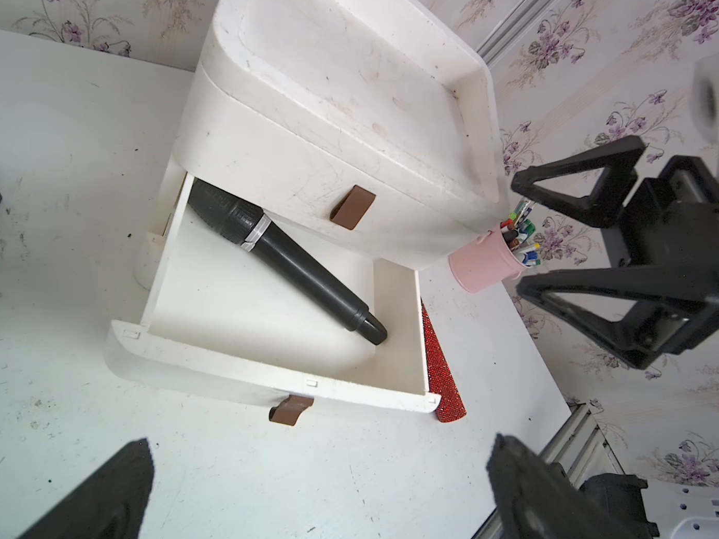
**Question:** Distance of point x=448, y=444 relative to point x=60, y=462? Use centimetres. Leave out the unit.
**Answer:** 44.7

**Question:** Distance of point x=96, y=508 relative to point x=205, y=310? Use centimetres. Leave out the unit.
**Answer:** 22.6

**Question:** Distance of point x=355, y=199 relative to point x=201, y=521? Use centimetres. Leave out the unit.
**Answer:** 28.8

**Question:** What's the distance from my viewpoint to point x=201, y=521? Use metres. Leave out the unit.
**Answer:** 0.295

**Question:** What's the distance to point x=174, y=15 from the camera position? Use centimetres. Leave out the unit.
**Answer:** 44.3

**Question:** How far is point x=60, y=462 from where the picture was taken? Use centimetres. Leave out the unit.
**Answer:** 25.2

